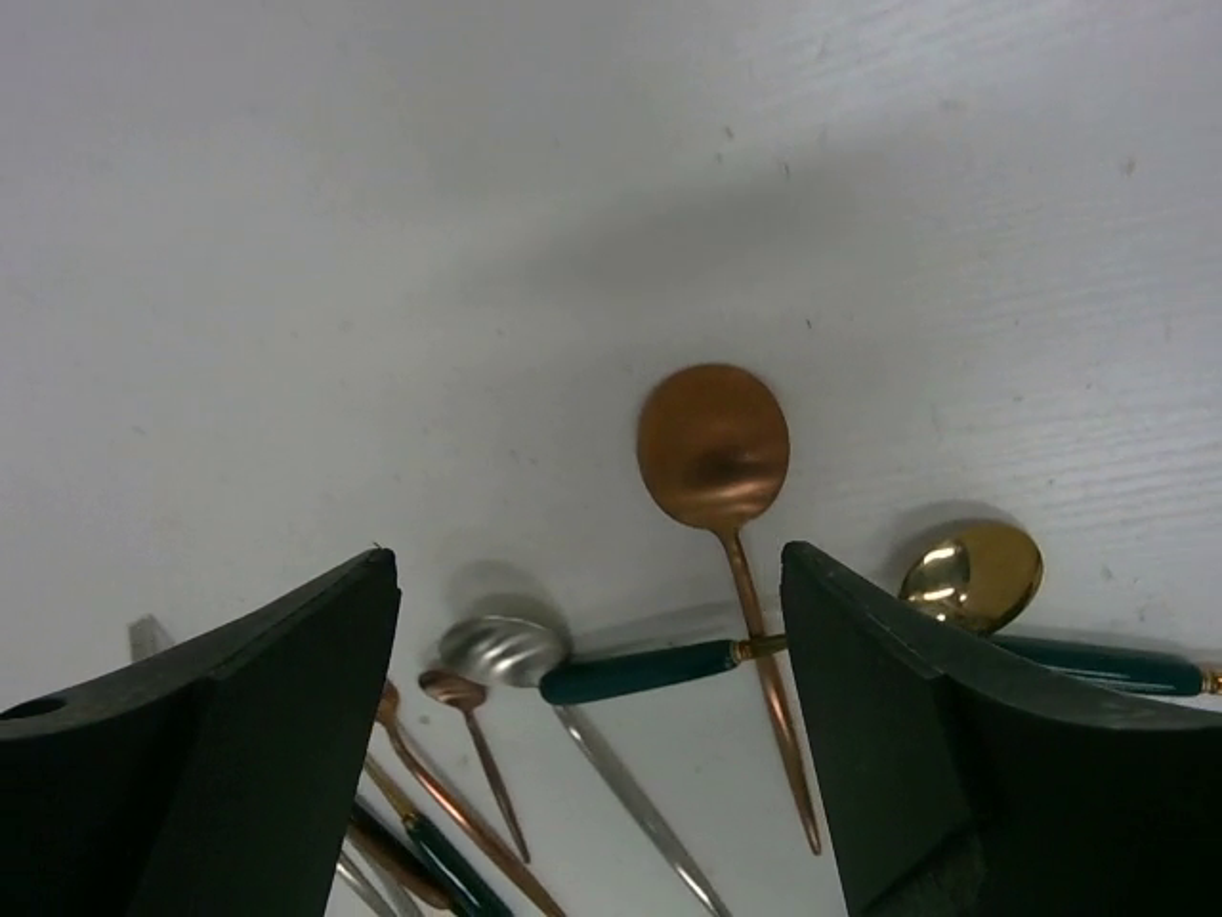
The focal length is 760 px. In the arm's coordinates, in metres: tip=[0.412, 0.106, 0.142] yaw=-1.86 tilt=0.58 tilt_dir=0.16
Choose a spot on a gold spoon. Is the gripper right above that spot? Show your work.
Gold spoon: pixel (711, 430)
Where the gripper would land: (686, 415)
Gap right in the picture ≈ 0.009 m
Gap up in the picture ≈ -0.005 m
Picture right, in the arm's axes = (cos(yaw), sin(yaw)) = (cos(-1.86), sin(-1.86)) = (-0.285, -0.958)
Picture up, in the arm's axes = (-sin(yaw), cos(yaw)) = (0.958, -0.285)
Move = gap right × picture right + gap up × picture up = 0.009 × (-0.285, -0.958) + (-0.005) × (0.958, -0.285) = (-0.007, -0.007) m
New position = tip + move = (0.412, 0.106) + (-0.007, -0.007) = (0.405, 0.099) m
Length of the move = √((-0.007)² + (-0.007)²) = 0.010 m
Lined up (within 0.02 m)? 0.010 < 0.02, so yes
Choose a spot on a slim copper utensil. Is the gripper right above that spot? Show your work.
Slim copper utensil: pixel (472, 826)
Where the gripper would land: (686, 415)
Gap right in the picture ≈ -0.101 m
Gap up in the picture ≈ -0.216 m
Picture right, in the arm's axes = (cos(yaw), sin(yaw)) = (cos(-1.86), sin(-1.86)) = (-0.285, -0.958)
Picture up, in the arm's axes = (-sin(yaw), cos(yaw)) = (0.958, -0.285)
Move = gap right × picture right + gap up × picture up = -0.101 × (-0.285, -0.958) + (-0.216) × (0.958, -0.285) = (-0.178, 0.158) m
New position = tip + move = (0.412, 0.106) + (-0.178, 0.158) = (0.234, 0.264) m
Length of the move = √((-0.178)² + 0.158²) = 0.238 m
Lined up (within 0.02 m)? 0.238 ≥ 0.02, so no
